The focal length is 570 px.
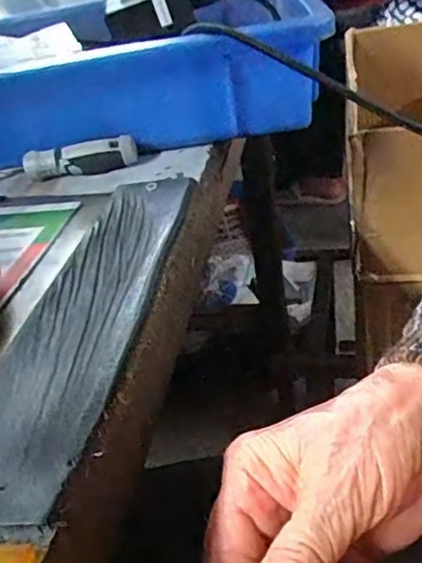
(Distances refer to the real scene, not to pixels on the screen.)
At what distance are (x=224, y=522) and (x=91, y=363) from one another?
3.05 inches

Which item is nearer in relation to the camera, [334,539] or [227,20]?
[334,539]

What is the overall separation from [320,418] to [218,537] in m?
0.058

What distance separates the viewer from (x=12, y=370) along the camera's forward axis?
0.711 feet

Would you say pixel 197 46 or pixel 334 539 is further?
pixel 197 46

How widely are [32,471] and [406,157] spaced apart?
1.484ft

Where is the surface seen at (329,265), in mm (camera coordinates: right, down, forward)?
(214, -29, 1036)

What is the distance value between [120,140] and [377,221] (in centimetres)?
27.5

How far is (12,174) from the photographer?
429mm

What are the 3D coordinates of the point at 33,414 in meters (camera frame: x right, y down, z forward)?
(-0.061, 0.046, 0.196)

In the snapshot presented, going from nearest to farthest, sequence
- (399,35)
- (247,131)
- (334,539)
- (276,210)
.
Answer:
(334,539) → (247,131) → (399,35) → (276,210)

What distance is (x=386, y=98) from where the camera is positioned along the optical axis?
33.87 inches

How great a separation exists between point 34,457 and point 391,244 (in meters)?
0.455

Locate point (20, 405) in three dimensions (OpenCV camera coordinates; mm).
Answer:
(-67, 44, 201)

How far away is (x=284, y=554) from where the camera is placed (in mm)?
191

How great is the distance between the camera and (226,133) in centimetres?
40.9

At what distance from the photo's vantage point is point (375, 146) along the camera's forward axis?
0.526 metres

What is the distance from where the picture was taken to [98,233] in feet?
0.992

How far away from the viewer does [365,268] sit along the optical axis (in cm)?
59.6

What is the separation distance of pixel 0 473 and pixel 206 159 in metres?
0.271

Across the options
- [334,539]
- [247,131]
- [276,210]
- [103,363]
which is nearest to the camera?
[334,539]

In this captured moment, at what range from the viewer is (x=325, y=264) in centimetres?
103.3

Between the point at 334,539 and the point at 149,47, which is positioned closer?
the point at 334,539
